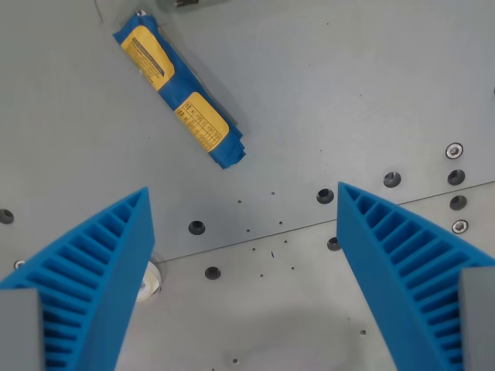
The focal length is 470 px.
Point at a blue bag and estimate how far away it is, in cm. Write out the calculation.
Pixel: (179, 95)
Edges: (128, 19), (237, 162)
Size in the image = sqrt((237 - 128)**2 + (162 - 19)**2) = 180 px
True size ~ 15.2 cm
Depth = focal length * true size / size in the image = 470 * 15.2 / 180 = 39.7 cm
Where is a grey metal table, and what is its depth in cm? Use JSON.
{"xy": [325, 100], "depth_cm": 44.6}
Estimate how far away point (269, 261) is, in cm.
52.1
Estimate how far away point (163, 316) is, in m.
0.549
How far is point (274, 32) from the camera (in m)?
0.419
